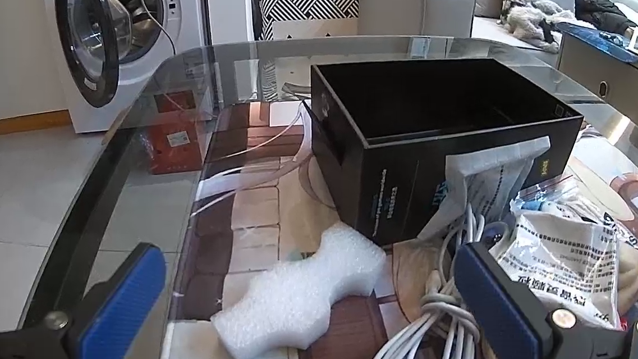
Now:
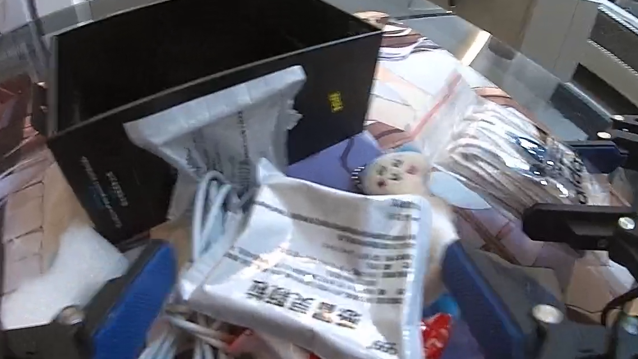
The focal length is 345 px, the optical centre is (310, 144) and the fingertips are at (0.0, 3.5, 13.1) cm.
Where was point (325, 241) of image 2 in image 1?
[562, 253]
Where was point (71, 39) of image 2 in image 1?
[338, 69]
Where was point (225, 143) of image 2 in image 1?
[486, 185]
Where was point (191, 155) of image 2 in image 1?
[466, 189]
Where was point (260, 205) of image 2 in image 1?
[521, 227]
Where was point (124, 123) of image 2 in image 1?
[448, 154]
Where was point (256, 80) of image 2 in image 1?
[526, 141]
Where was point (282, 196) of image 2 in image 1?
[534, 223]
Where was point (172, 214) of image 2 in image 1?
[422, 235]
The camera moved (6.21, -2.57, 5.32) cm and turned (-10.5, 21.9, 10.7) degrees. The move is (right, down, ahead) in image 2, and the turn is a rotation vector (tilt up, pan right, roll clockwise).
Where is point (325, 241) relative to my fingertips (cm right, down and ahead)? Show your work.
Match in image 1: (562, 253)
Lens distortion: too large to triangulate
Depth ≈ 11.0 cm
Right of the camera = (x − centre x) × depth / focal length = (325 − 310) × 11.0 / 345 = 0.5 cm
Down from the camera = (y − centre y) × depth / focal length = (241 − 144) × 11.0 / 345 = 3.1 cm
From the fingertips = (right, down, depth) − fingertips = (0.5, 3.1, 11.0) − (0.0, 3.5, 13.1) = (0.5, -0.4, -2.1) cm
If I closed now, would that point be between the fingertips? yes
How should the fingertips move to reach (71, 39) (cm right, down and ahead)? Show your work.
Match in image 1: (338, 69)
Lens distortion: too large to triangulate
Depth ≈ 17.6 cm
Right of the camera ≈ -15.4 cm
Down from the camera ≈ -6.8 cm
From the fingertips = (right, down, depth) − fingertips = (-15.4, -6.8, 17.6) − (0.0, 3.5, 13.1) = (-15.4, -10.3, 4.5) cm
If I closed now, would that point be between the fingertips? no
